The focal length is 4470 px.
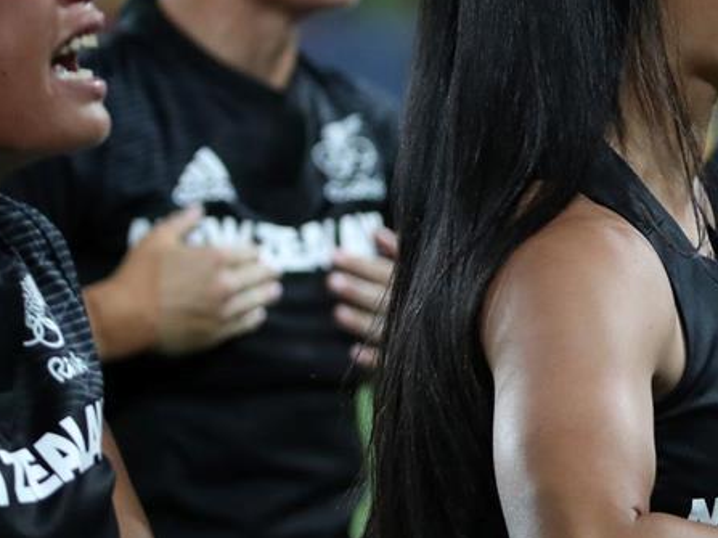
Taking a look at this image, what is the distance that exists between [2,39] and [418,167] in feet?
2.21

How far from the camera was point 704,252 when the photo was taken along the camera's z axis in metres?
4.55

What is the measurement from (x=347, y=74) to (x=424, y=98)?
4081mm

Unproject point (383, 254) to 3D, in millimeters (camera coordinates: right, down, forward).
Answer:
(42, -25, 7792)

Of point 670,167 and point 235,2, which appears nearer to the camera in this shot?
point 670,167

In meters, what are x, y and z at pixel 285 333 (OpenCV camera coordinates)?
(-0.12, 0.11, 7.57)

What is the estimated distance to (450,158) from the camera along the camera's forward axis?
4358mm

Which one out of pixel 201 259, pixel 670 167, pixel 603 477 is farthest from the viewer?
pixel 201 259

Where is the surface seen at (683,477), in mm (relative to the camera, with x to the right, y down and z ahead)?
(309, 199, 4257)

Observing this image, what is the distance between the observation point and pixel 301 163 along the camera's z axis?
7.94 meters

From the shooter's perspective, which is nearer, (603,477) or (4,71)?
(603,477)

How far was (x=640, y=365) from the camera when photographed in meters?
3.97

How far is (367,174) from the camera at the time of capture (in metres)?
8.02

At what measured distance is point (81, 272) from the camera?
7.59 meters

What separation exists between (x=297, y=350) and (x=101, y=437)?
2388mm

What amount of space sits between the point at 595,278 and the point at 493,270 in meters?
0.17

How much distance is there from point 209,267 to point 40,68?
7.22ft

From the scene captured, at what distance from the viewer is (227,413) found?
24.6 ft

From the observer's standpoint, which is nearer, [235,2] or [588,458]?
[588,458]

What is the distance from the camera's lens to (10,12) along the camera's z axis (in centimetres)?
499

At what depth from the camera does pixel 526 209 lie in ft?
13.8

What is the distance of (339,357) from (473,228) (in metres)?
3.43

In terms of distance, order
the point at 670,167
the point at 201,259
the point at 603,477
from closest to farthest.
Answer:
1. the point at 603,477
2. the point at 670,167
3. the point at 201,259
